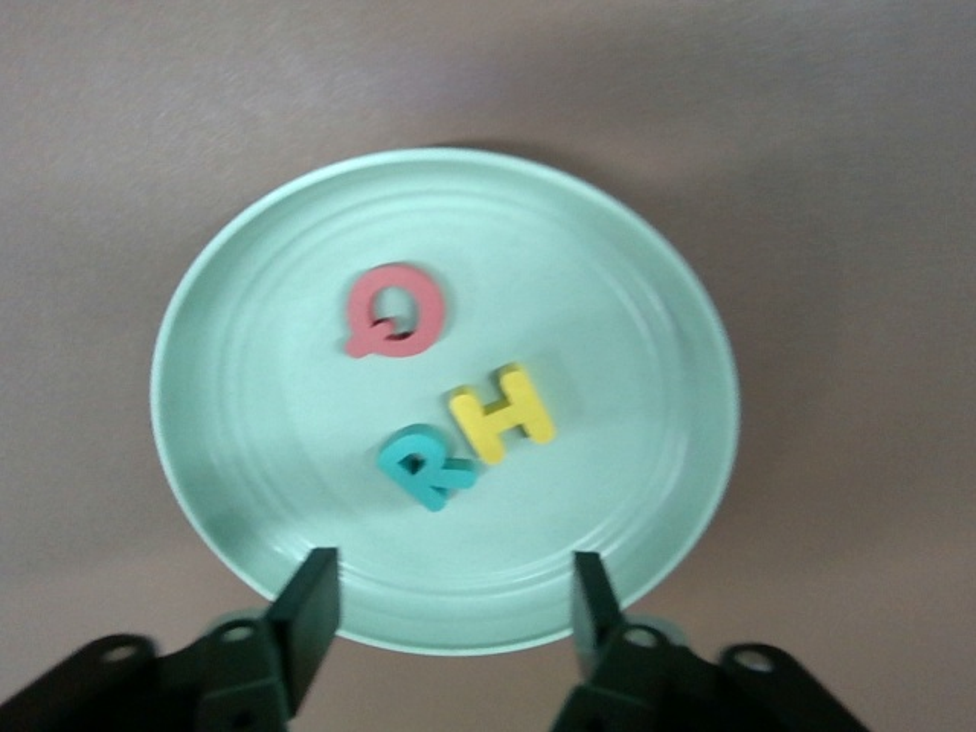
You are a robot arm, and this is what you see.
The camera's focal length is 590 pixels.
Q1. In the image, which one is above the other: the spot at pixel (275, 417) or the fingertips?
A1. the spot at pixel (275, 417)

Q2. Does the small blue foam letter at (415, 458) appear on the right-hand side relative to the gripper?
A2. no

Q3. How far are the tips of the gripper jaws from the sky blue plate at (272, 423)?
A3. ~0.105 m

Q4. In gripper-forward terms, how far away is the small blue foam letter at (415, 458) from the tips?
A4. ~0.066 m

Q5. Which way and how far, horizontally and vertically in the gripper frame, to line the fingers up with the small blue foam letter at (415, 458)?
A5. 0.020 m left / 0.023 m up

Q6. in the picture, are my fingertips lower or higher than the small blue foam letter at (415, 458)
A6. lower

